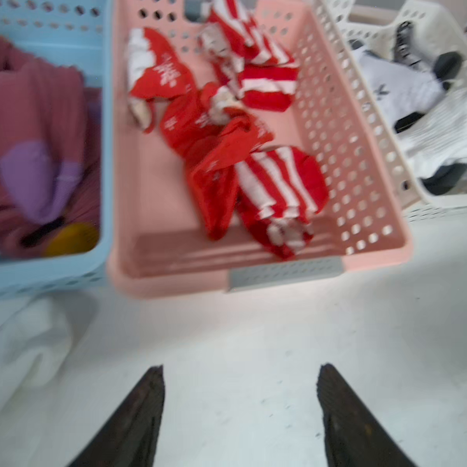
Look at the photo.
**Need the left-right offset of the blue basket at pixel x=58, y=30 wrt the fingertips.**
Left 195 millimetres.

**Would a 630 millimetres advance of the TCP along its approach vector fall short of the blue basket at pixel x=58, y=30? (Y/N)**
N.

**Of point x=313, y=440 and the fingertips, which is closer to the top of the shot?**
The fingertips.

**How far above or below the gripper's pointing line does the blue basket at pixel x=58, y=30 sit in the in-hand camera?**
Up 140 millimetres.

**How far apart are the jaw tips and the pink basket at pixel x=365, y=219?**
188 millimetres.

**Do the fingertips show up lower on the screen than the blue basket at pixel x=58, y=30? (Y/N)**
Y.

